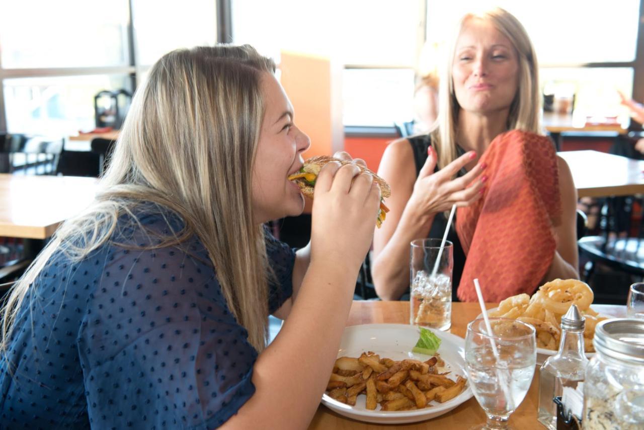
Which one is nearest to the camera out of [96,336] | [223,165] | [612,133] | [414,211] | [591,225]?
[96,336]

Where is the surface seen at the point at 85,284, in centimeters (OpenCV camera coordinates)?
(-37, 11, 98)

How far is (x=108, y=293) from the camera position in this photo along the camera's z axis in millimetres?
946

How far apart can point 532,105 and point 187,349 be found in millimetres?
1725

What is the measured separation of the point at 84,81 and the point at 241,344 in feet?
17.2

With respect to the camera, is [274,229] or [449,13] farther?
[449,13]

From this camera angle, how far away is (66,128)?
5484 millimetres

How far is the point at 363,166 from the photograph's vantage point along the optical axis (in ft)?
4.36

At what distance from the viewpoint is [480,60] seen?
2.11m

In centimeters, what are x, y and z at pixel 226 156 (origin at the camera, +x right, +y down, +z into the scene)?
(-17, -10, 112)

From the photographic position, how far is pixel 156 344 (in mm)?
900

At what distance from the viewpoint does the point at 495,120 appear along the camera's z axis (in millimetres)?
2250

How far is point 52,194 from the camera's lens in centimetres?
297

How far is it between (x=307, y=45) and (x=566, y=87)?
2.67 m

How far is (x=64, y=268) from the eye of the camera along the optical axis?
1023mm

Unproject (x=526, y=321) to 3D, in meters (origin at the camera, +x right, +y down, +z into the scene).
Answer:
(0.39, 0.20, 1.21)

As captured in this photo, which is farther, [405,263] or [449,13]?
[449,13]

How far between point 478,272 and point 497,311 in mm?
386

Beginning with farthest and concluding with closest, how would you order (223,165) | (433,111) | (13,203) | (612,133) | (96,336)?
1. (612,133)
2. (433,111)
3. (13,203)
4. (223,165)
5. (96,336)

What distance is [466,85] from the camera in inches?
84.4

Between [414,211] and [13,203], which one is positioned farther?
[13,203]

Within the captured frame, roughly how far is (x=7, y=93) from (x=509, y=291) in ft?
13.9

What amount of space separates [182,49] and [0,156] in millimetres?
3229
